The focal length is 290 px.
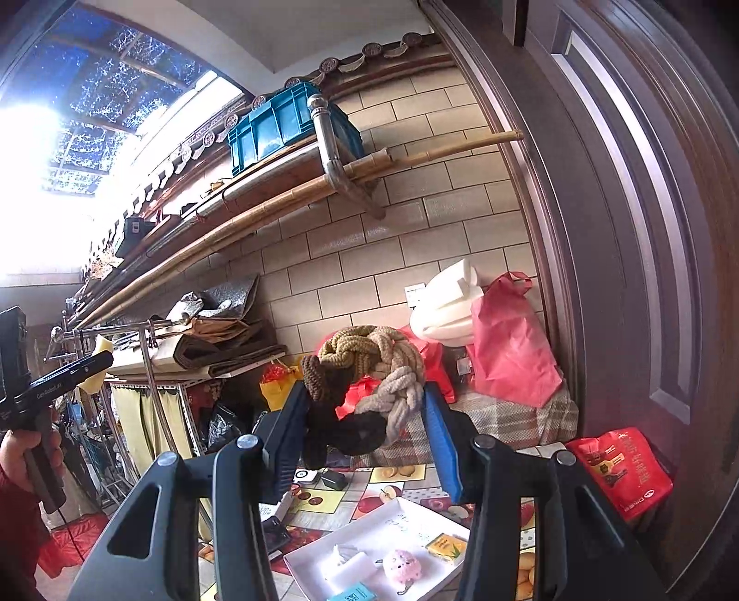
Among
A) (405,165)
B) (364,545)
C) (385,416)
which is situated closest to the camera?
(385,416)

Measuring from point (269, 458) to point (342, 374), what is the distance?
5.8 cm

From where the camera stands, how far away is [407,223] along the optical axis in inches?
44.24

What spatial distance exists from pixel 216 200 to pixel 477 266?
1001 millimetres

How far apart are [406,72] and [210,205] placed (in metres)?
1.11

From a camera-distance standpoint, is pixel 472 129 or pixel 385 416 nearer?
pixel 385 416

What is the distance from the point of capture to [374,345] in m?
0.13

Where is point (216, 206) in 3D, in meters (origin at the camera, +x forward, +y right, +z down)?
(0.846, -0.521, -0.372)

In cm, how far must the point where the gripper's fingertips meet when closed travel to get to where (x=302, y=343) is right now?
122.5

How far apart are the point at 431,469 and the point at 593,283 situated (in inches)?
26.95

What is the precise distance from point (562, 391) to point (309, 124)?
3.458ft

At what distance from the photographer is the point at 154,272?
41.75 inches

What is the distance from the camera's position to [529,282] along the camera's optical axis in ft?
2.96

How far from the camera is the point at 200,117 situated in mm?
1597

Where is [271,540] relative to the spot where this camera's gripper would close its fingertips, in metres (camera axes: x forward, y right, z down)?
(0.320, -0.208, 0.460)

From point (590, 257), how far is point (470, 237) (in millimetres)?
522

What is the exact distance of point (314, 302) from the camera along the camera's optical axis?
1.28 meters

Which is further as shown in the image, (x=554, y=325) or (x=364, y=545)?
(x=554, y=325)

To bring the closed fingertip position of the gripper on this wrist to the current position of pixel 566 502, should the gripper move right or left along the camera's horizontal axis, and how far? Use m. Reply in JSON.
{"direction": "right", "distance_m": 0.047}

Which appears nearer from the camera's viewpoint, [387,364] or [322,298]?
[387,364]

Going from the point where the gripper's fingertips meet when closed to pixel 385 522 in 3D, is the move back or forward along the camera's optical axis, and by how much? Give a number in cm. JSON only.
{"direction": "forward", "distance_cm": 38.3}

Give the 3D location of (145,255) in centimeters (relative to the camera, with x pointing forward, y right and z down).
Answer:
(101.1, -102.9, -26.8)

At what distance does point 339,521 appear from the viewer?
1.791ft

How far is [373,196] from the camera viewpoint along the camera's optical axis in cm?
115.4

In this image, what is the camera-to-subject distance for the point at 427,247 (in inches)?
43.56

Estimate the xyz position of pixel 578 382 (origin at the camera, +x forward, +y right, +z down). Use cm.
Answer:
(66.8, 64.0, 21.0)

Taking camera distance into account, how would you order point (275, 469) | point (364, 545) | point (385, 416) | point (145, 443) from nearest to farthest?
point (275, 469), point (385, 416), point (364, 545), point (145, 443)
